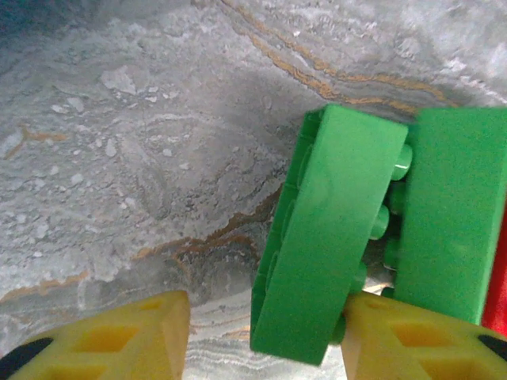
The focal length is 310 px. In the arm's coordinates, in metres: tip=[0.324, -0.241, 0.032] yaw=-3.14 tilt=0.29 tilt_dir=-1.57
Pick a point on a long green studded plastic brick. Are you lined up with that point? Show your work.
Long green studded plastic brick: pixel (349, 153)
Spot straight below the gripper: (261, 307)
Gap right in the image ≈ 0.019 m
Gap up in the image ≈ 0.046 m
Image right, in the arm's axes = (cos(yaw), sin(yaw)) = (cos(-3.14), sin(-3.14)) = (-1.000, -0.002)
Image up, in the arm's axes = (-sin(yaw), cos(yaw)) = (0.002, -1.000)
Move = gap right × image right + gap up × image up = 0.019 × (-1.000, -0.002) + 0.046 × (0.002, -1.000) = (-0.019, -0.046) m
Goal = tip + move = (0.324, -0.241) + (-0.019, -0.046) = (0.305, -0.287) m
Length of the move = √((-0.019)² + (-0.046)²) = 0.050 m
Lined up (within 0.02 m)? 0.050 ≥ 0.02, so no
